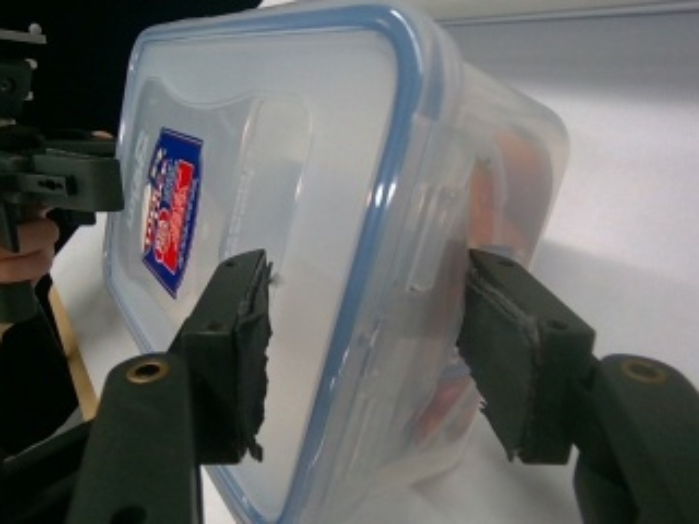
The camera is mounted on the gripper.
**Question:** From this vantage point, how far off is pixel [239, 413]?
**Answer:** Looks like 2.9in.

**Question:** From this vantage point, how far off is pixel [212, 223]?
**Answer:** Looks like 6.8in.

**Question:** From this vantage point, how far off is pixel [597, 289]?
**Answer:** Looks like 6.0in.

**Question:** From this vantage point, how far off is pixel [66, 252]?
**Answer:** Looks like 17.8in.

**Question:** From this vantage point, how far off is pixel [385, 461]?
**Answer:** Looks like 4.2in.

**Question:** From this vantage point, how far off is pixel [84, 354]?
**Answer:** Looks like 13.1in.

